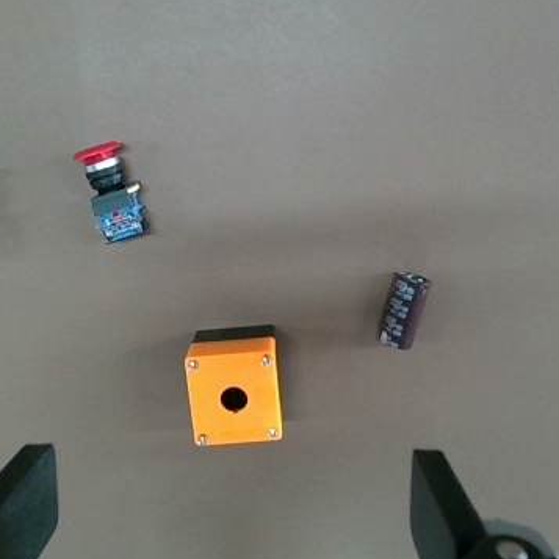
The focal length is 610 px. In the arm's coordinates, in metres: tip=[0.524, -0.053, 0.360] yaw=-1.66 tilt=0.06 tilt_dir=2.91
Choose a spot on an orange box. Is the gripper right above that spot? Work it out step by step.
Orange box: at (232, 375)
Going straight down, the gripper lands at: (266, 237)
Offset right in the image ~ -0.027 m
Offset up in the image ~ -0.102 m
Image right, in the arm's axes = (cos(yaw), sin(yaw)) = (cos(-1.66), sin(-1.66)) = (-0.089, -0.996)
Image up, in the arm's axes = (-sin(yaw), cos(yaw)) = (0.996, -0.089)
Move = offset right * image right + offset up * image up = -0.027 * (-0.089, -0.996) + (-0.102) * (0.996, -0.089) = (-0.099, 0.036) m
Target = tip + move = (0.524, -0.053) + (-0.099, 0.036) = (0.425, -0.017) m
Distance to move = sqrt((-0.099)**2 + 0.036**2) = 0.105 m
Lined up (within 0.02 m)? 0.105 >= 0.02, so no
